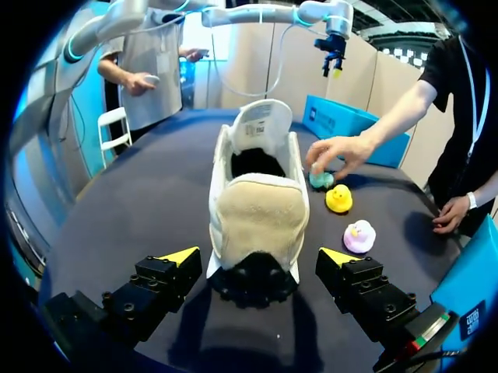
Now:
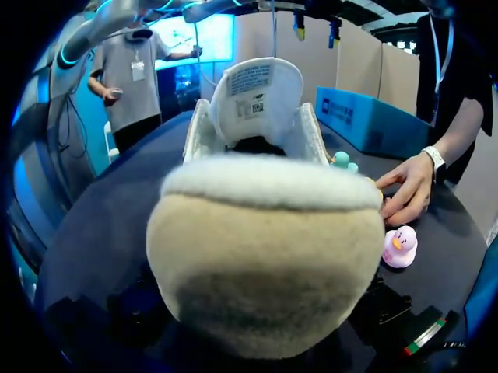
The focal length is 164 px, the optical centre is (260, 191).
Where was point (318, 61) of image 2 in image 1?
[312, 65]
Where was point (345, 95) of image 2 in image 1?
[331, 106]
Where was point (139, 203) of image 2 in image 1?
[150, 196]
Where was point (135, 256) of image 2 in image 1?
[153, 238]
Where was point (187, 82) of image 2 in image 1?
[182, 79]
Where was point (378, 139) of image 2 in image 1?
hidden
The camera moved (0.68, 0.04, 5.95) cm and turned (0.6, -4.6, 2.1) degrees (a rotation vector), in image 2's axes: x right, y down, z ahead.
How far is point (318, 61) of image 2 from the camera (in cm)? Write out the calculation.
Match in image 1: (312, 65)
Lens distortion: too large to triangulate
Depth by eye: about 124.8 cm
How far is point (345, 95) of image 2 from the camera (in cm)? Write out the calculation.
Match in image 1: (331, 106)
Lens distortion: too large to triangulate
Depth by eye: about 36.4 cm
